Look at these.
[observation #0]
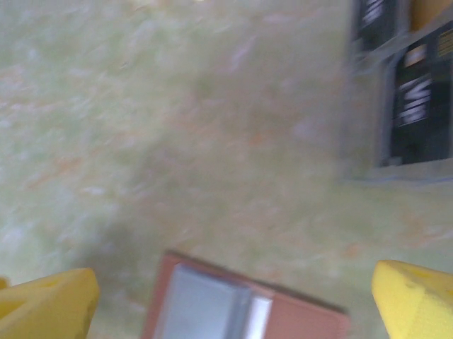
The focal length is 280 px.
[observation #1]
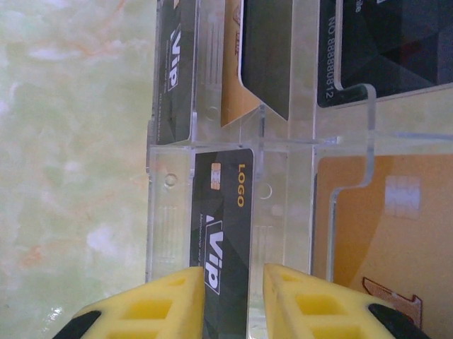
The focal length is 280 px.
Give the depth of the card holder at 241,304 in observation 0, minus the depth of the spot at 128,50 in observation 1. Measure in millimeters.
58 mm
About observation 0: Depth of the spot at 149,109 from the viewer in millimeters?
285 mm
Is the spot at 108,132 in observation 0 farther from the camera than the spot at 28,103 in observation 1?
Yes
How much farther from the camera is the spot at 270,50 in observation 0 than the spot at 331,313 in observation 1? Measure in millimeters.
193 mm
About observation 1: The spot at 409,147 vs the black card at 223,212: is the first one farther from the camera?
No
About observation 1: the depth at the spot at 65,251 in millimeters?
164 mm
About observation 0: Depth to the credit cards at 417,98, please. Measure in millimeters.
176 mm
